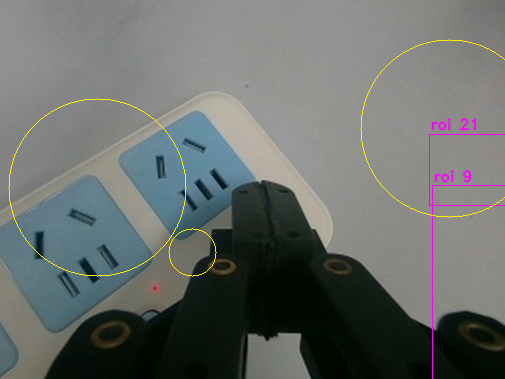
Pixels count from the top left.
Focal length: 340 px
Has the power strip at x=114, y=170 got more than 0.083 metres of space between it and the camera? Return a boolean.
true

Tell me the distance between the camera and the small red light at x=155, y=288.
0.099 metres or so.

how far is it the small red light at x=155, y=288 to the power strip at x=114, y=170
~0.039 metres

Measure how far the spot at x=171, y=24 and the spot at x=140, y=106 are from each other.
Best guess: 0.049 metres.

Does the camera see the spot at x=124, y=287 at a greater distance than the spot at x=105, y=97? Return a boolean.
false

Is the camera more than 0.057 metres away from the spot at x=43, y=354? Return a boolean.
true

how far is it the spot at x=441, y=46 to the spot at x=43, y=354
Roughly 0.241 metres in a straight line.

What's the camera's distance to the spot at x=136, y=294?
I'd say 0.097 metres.

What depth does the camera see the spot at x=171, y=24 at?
That's 0.166 metres.

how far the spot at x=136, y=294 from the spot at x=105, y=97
Just about 0.092 metres.

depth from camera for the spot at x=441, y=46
0.207 metres, roughly.

